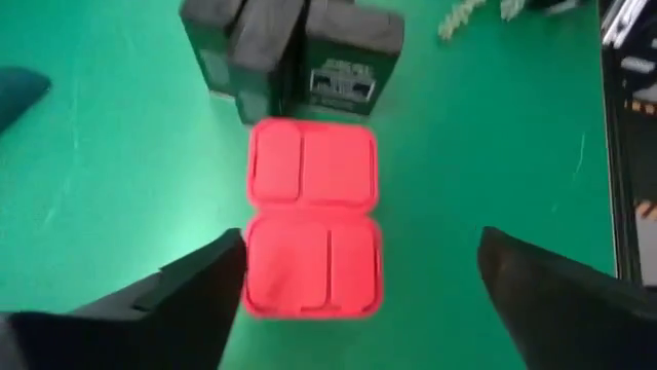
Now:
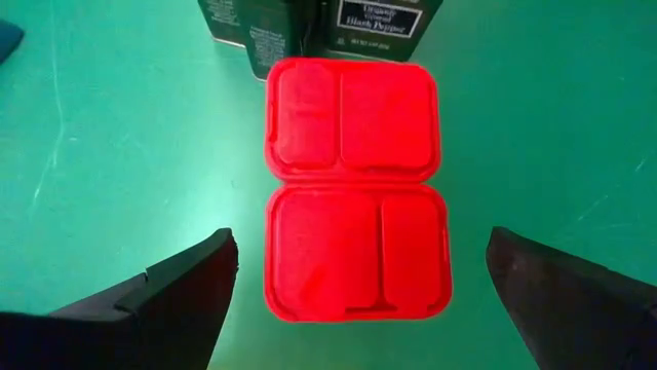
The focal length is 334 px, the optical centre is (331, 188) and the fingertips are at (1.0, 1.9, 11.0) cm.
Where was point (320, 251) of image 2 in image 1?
[283, 264]
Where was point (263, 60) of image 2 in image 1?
[248, 112]
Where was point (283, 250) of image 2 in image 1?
[256, 262]
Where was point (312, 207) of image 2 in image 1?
[280, 230]
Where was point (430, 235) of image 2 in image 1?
[367, 254]
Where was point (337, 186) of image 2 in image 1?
[299, 216]
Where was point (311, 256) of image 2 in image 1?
[277, 267]
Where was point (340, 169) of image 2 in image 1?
[302, 203]
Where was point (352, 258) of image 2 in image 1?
[308, 269]
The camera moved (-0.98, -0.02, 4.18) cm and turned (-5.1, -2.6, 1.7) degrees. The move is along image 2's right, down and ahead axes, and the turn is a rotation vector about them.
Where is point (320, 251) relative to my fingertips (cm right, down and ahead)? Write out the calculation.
Match in image 1: (283, 264)
Lens distortion: small
With the camera's turn undone = (283, 264) rotated by (5.1, 2.6, -1.7) degrees = (301, 234)
Disparity in x = 301 - 320 = -19 px
Pixels from centre = 301 - 331 = -30 px
Depth = (focal length * move right - pixels from centre * move ahead) / disparity = (334 * (-0.98) - (-30) * 4.18) / (-19) = (-327.32 - (-125.4)) / (-19) = -201.92 / (-19) = 10.6 cm
Right of the camera = (x - centre x) * depth / focal length = (320 - 331) * 10.6 / 334 = -0.3 cm
Down from the camera = (y - centre y) * depth / focal length = (251 - 188) * 10.6 / 334 = 2.0 cm
From the fingertips = (right, down, depth) - fingertips = (-0.3, 2.0, 10.6) - (1.0, 1.9, 11.0) = (-1.3, 0.1, -0.4) cm
Between the fingers? yes
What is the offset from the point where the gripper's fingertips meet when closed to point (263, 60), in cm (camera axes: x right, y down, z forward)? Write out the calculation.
Match in image 1: (248, 112)
Lens distortion: small
With the camera's turn undone = (248, 112) rotated by (5.1, 2.6, -1.7) degrees = (259, 83)
Disparity in y = 83 - 60 = 23 px
Pixels from centre = 83 - 188 = -105 px
Depth = (focal length * move down - pixels from centre * move ahead) / disparity = (334 * (-0.02) - (-105) * 4.18) / 23 = (-6.68 - (-438.9)) / 23 = 432.22 / 23 = 18.8 cm
Right of the camera = (x - centre x) * depth / focal length = (263 - 331) * 18.8 / 334 = -3.8 cm
Down from the camera = (y - centre y) * depth / focal length = (60 - 188) * 18.8 / 334 = -7.2 cm
From the fingertips = (right, down, depth) - fingertips = (-3.8, -7.2, 18.8) - (1.0, 1.9, 11.0) = (-4.8, -9.1, 7.8) cm
Between the fingers? no
